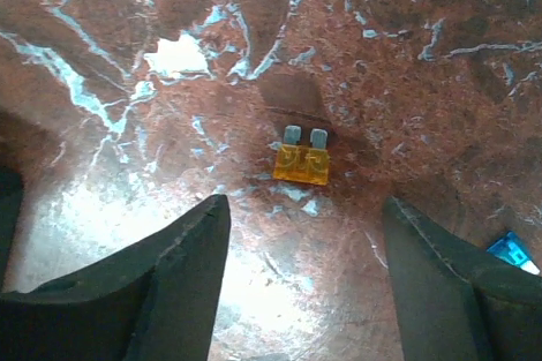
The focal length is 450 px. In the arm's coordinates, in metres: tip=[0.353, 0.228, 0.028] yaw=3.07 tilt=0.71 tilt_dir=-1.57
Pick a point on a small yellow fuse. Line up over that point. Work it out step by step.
Small yellow fuse: at (299, 163)
Where the gripper would land: (295, 192)
Gap right in the image ≈ 0.001 m
Gap up in the image ≈ 0.011 m
Image right, in the arm's axes = (cos(yaw), sin(yaw)) = (cos(3.07), sin(3.07)) = (-0.997, 0.072)
Image up, in the arm's axes = (-sin(yaw), cos(yaw)) = (-0.072, -0.997)
Move = gap right × image right + gap up × image up = 0.001 × (-0.997, 0.072) + 0.011 × (-0.072, -0.997) = (-0.002, -0.011) m
Target = tip + move = (0.353, 0.228) + (-0.002, -0.011) = (0.351, 0.217) m
Length of the move = √((-0.002)² + (-0.011)²) = 0.011 m
Lined up already (within 0.02 m)? 0.011 < 0.02, so yes
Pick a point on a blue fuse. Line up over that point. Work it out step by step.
Blue fuse: at (509, 248)
Where the gripper would land: (295, 192)
Gap right in the image ≈ 0.076 m
Gap up in the image ≈ -0.019 m
Image right, in the arm's axes = (cos(yaw), sin(yaw)) = (cos(3.07), sin(3.07)) = (-0.997, 0.072)
Image up, in the arm's axes = (-sin(yaw), cos(yaw)) = (-0.072, -0.997)
Move = gap right × image right + gap up × image up = 0.076 × (-0.997, 0.072) + (-0.019) × (-0.072, -0.997) = (-0.074, 0.024) m
Target = tip + move = (0.353, 0.228) + (-0.074, 0.024) = (0.279, 0.252) m
Length of the move = √((-0.074)² + 0.024²) = 0.078 m
Lined up already (within 0.02 m)? 0.078 ≥ 0.02, so no
